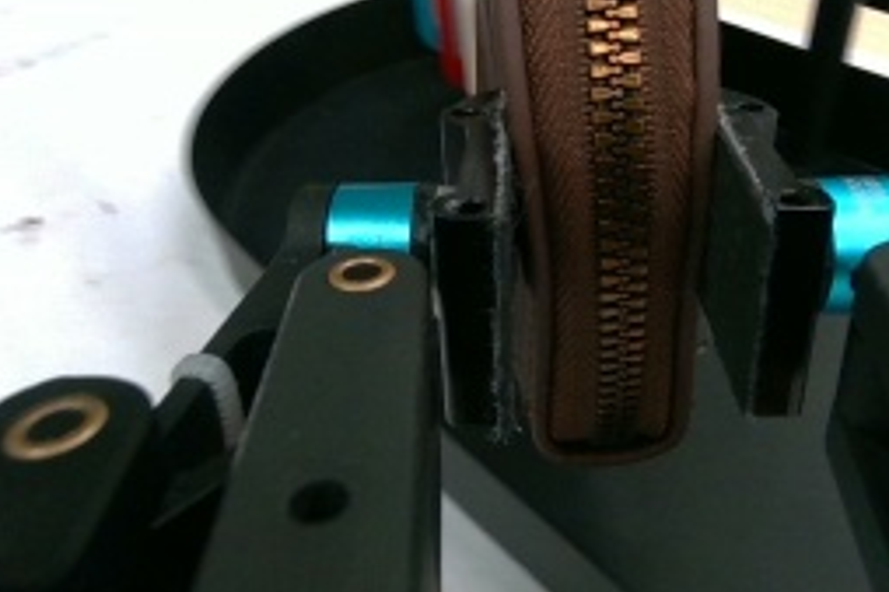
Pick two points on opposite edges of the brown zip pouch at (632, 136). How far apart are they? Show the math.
Actual size ≈ 2.6 cm
Edges: (512, 136), (712, 136)
Apparent size = 712 − 512 = 200 px
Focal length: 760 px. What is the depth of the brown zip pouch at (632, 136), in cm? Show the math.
Distance = focal length × actual size / apparent size = 760 × 2.6 / 200 = 9.9 cm
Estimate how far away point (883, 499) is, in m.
0.074
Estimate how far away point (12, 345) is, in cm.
19.0
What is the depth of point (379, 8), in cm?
26.8
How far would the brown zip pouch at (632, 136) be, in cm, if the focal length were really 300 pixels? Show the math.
Distance = focal length × actual size / apparent size = 300 × 2.6 / 200 = 3.9 cm
